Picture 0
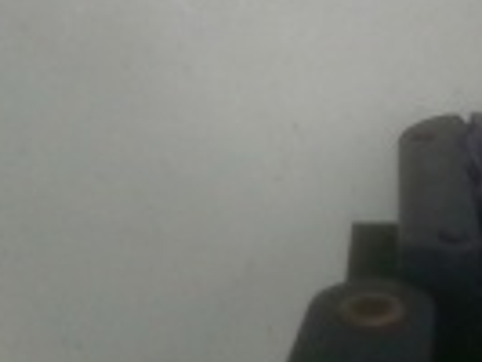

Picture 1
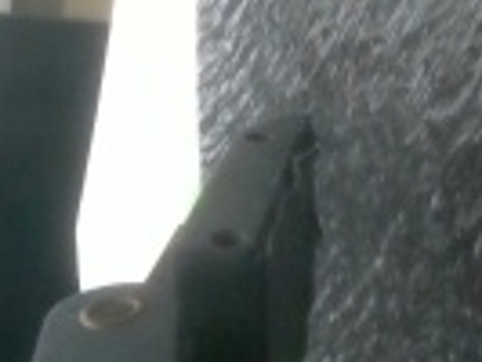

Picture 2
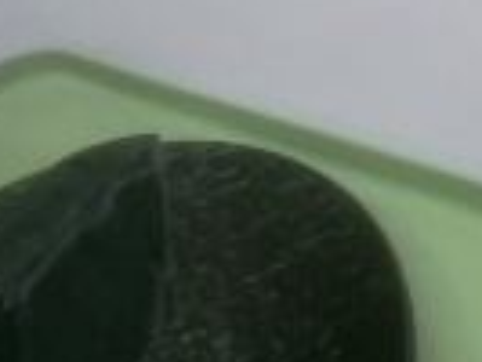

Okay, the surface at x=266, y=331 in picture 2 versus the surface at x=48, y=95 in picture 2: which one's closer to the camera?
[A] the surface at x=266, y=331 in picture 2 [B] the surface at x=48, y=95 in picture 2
A
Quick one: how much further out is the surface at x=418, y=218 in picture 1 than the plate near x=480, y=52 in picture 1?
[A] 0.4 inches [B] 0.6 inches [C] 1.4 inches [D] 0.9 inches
C
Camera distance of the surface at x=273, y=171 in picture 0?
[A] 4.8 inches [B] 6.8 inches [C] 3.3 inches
A
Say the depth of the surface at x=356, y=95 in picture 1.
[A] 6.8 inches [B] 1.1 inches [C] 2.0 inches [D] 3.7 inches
A
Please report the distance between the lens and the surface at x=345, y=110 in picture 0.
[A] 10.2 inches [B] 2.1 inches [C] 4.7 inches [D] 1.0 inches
C
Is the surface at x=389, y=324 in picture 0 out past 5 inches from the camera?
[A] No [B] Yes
A
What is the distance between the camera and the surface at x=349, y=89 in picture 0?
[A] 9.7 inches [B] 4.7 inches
B
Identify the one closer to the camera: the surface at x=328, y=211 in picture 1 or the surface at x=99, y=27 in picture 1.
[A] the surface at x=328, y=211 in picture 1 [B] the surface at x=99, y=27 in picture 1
A
